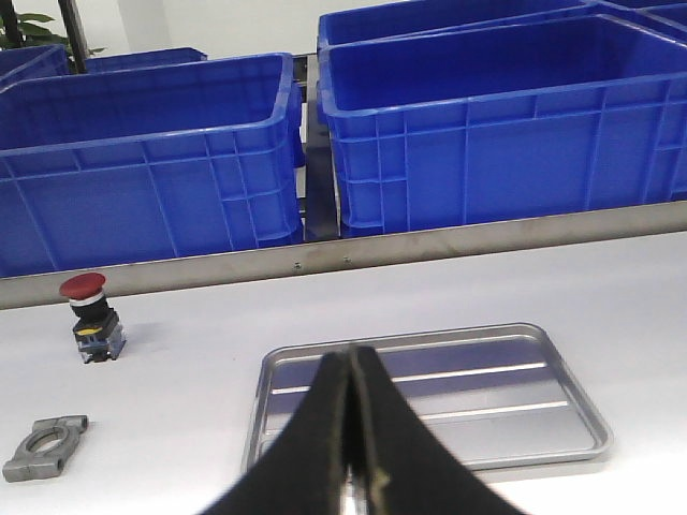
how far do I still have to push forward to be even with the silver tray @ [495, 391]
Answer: 235 mm forward.
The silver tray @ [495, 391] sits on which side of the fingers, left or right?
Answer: The silver tray @ [495, 391]? right.
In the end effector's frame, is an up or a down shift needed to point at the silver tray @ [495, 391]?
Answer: Go down.
